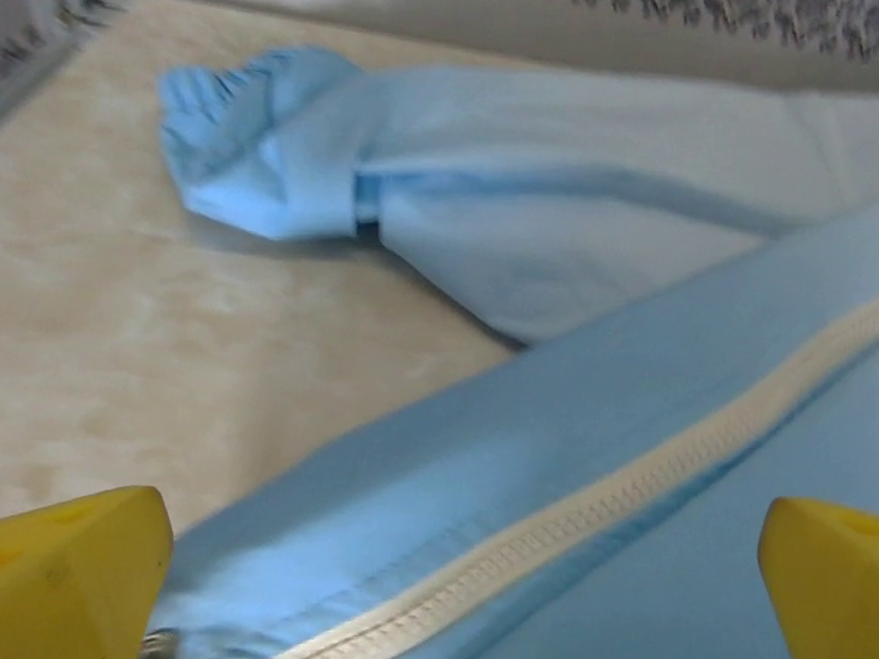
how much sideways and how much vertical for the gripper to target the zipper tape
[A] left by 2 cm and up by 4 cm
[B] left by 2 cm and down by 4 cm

B

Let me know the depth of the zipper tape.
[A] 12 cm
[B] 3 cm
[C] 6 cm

A

